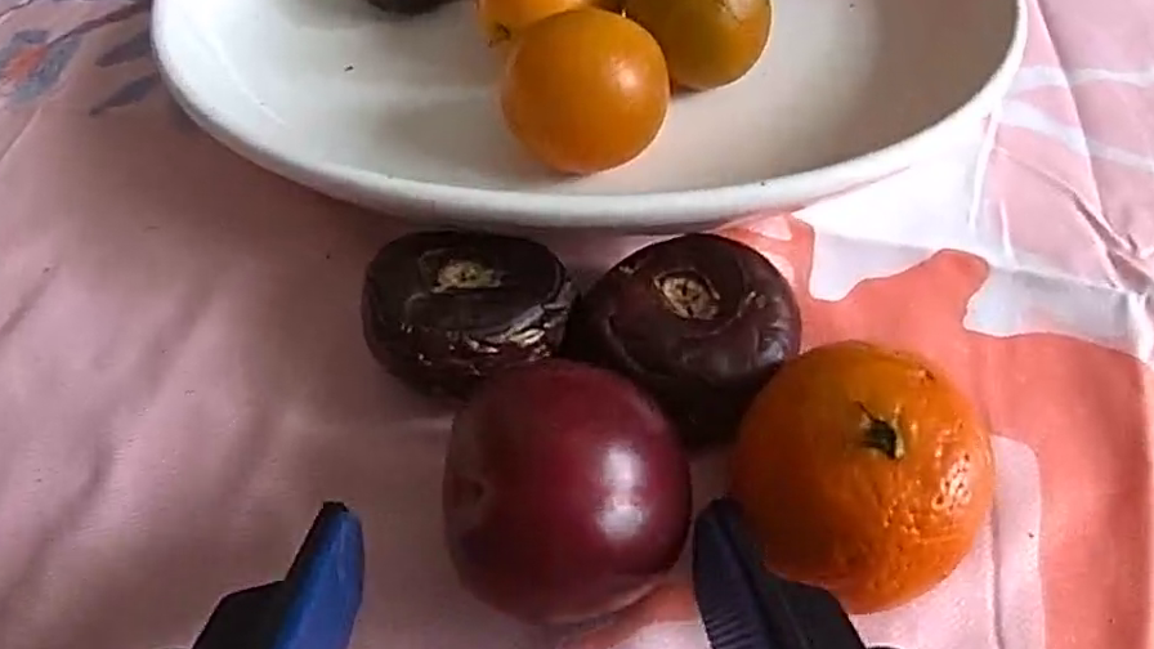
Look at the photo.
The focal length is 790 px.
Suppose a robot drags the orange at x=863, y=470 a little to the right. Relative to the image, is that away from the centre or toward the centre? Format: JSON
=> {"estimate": "away from the centre"}
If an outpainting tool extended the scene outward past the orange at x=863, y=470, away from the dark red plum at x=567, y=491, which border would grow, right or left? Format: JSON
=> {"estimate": "right"}
